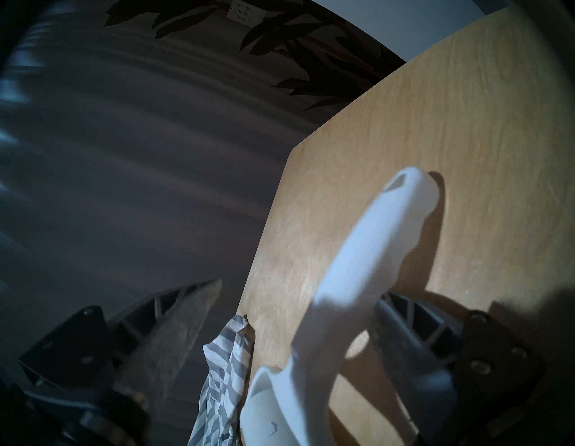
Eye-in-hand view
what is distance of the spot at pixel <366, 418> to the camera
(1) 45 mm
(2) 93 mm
2
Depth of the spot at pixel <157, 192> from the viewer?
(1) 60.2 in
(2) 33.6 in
2
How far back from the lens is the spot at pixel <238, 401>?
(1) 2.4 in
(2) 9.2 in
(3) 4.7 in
2
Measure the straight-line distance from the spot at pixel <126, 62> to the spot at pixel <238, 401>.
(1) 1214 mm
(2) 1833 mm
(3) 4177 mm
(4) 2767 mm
1
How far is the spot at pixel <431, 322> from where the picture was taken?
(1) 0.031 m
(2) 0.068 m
2
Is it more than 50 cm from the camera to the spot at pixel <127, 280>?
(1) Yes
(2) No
1
